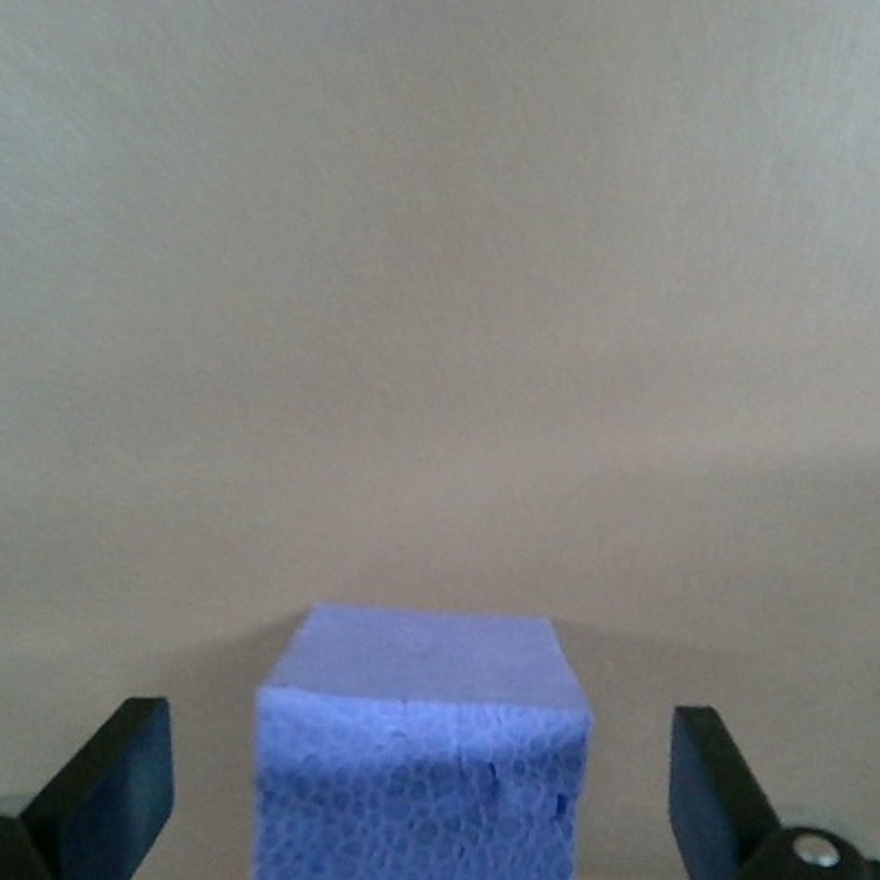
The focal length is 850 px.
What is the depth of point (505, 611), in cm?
21.3
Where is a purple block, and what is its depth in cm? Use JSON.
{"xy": [422, 736], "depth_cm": 14.9}
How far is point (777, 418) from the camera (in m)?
0.209
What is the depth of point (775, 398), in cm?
20.8
